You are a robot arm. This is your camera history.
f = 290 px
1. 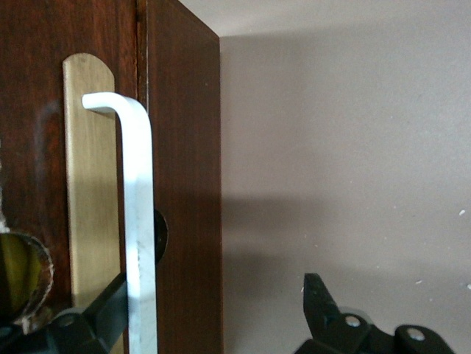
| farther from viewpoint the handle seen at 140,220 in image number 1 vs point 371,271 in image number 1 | point 371,271 in image number 1 |
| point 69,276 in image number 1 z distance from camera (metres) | 0.138 |
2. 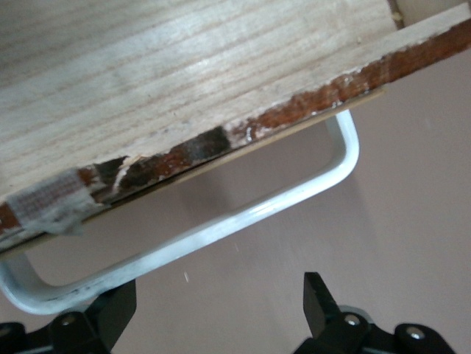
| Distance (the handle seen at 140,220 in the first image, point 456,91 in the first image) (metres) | 0.229 |
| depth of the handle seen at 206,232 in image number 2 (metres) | 0.127 |
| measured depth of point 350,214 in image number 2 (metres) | 0.287 |
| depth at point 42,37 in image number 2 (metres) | 0.137 |
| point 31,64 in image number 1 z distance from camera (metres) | 0.124 |
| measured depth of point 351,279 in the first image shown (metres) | 0.239 |
